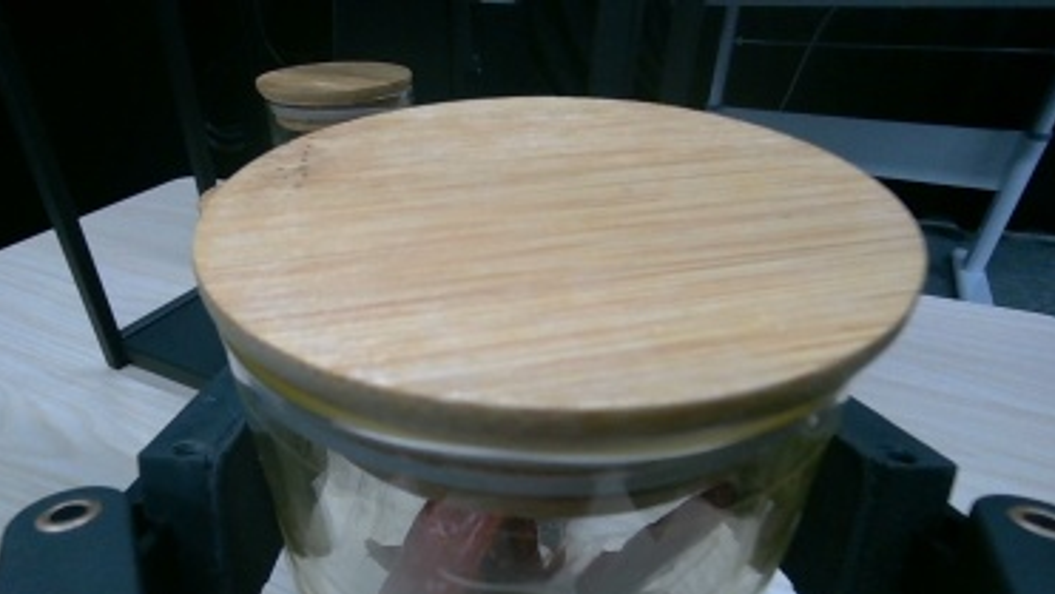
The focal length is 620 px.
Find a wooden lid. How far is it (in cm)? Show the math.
Position in the image: (561, 274)
Edges: (197, 272), (922, 272)
Size in the image = 922 - 197 = 725 px
Physical size ~ 6.4 cm
Depth = focal length * physical size / size in the image = 620 * 6.4 / 725 = 5.5 cm
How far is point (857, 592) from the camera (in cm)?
6.9
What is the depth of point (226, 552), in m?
0.07
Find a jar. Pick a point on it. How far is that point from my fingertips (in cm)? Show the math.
Where the fingertips would meet: pixel (505, 376), depth ~ 11.2 cm
Jar: pixel (325, 92), depth ~ 25.2 cm
Forward = object depth - fingertip depth = 25.2 - 11.2 = 14.0 cm
Right of the fingertips ~ -6.3 cm
Down from the fingertips ~ -10.8 cm
Straight-line distance = sqrt(forward**2 + right**2 + down**2) = sqrt(14.0**2 + (-6.3)**2 + (-10.8)**2) = 18.8 cm
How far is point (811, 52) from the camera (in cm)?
170.5
